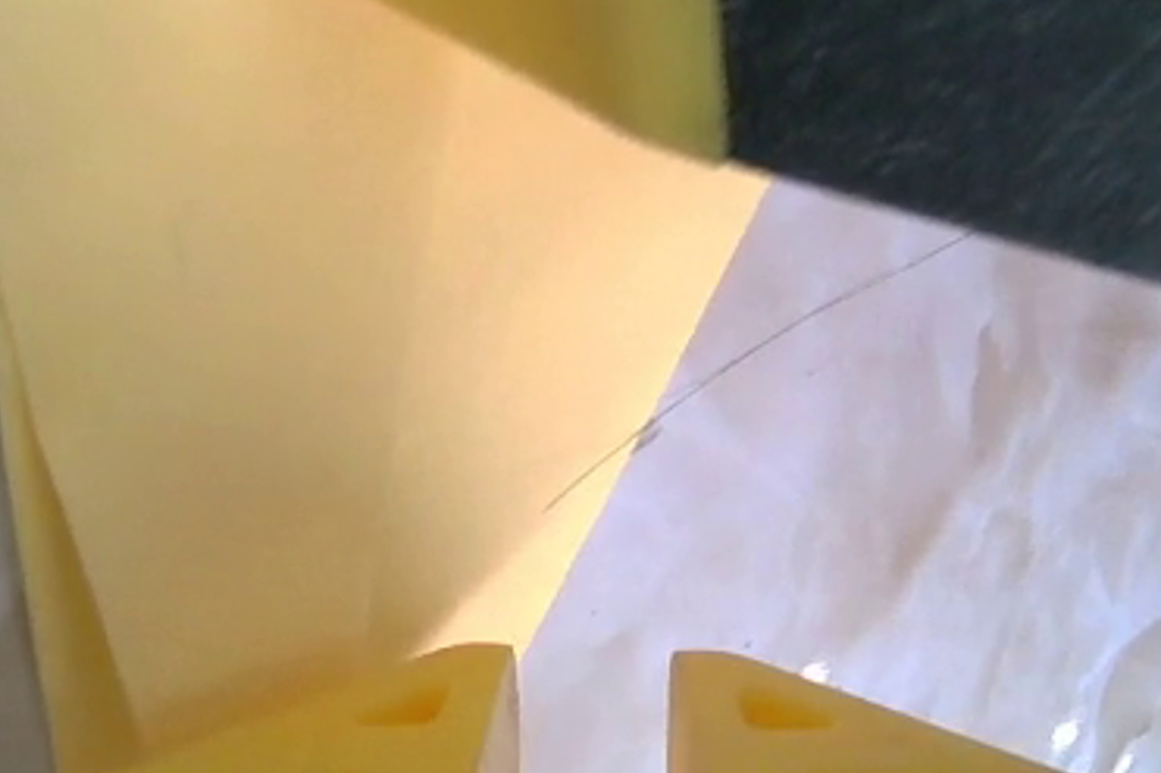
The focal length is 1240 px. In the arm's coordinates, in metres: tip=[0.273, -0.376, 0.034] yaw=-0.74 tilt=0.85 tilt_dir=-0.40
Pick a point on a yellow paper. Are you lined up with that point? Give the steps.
Yellow paper: pixel (339, 308)
Where the gripper would land if it went straight down: (451, 629)
Error right in the picture ≈ -0.009 m
Error up in the picture ≈ 0.029 m
Picture right, in the arm's axes = (cos(yaw), sin(yaw)) = (cos(-0.74), sin(-0.74)) = (0.738, -0.674)
Picture up, in the arm's axes = (-sin(yaw), cos(yaw)) = (0.674, 0.738)
Move = error right × picture right + error up × picture up = -0.009 × (0.738, -0.674) + 0.029 × (0.674, 0.738) = (0.013, 0.027) m
New position = tip + move = (0.273, -0.376) + (0.013, 0.027) = (0.286, -0.349) m
Distance to move = √(0.013² + 0.027²) = 0.030 m
Lined up (within 0.02 m)? 0.030 ≥ 0.02, so no
